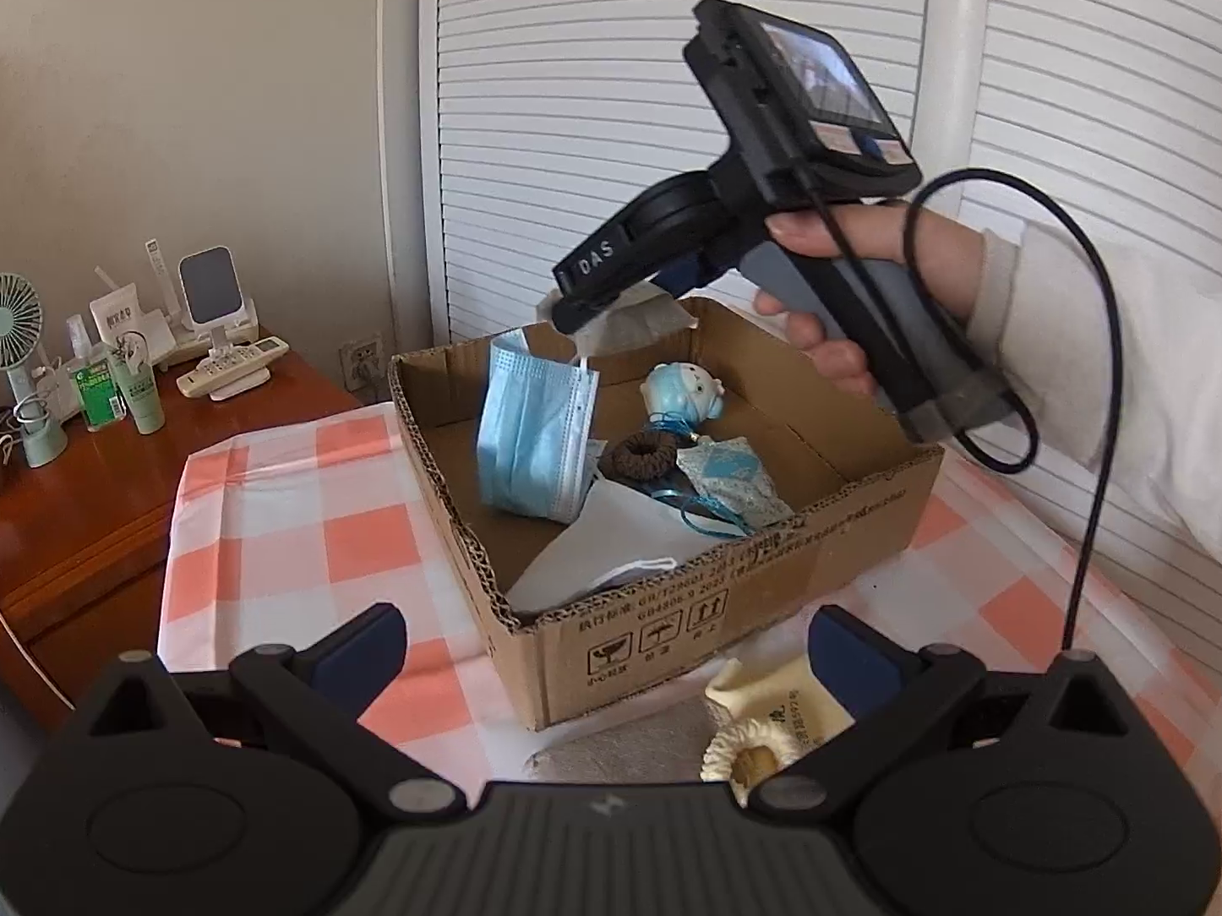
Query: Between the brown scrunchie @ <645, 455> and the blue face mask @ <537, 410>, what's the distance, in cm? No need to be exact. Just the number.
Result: 7
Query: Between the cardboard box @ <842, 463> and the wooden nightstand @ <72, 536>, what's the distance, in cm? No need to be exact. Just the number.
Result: 63
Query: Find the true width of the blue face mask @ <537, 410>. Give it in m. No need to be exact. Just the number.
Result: 0.06
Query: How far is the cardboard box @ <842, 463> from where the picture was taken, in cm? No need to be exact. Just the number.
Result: 39
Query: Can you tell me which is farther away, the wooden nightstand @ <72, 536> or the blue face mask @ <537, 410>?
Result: wooden nightstand
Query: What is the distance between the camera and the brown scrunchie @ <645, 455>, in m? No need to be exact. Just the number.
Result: 0.37
